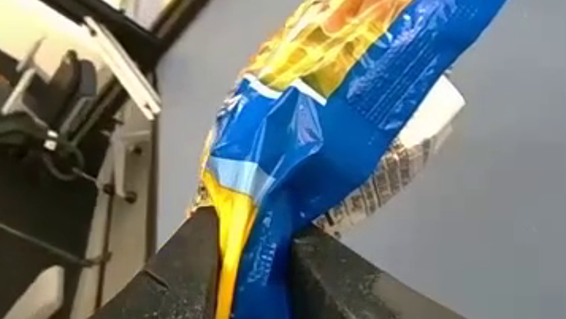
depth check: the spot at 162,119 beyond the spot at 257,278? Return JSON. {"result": true}
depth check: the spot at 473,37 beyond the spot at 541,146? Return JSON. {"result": false}
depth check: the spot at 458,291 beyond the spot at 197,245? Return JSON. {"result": true}
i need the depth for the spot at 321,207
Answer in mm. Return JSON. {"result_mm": 90}
